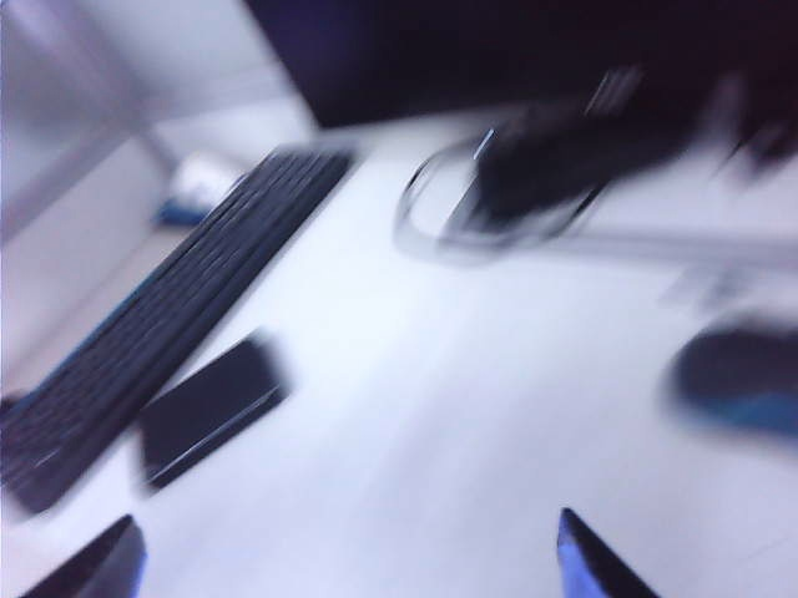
Q: The mouse at (736, 373) sits on which side of the fingers, left or right?
[a] left [b] right
A: b
Q: Along the approach direction, how far must the gripper still advance to reach the mouse at (736, 373)?
[a] 2.0 centimetres [b] 14.2 centimetres [c] 3.9 centimetres [d] 7.4 centimetres
A: b
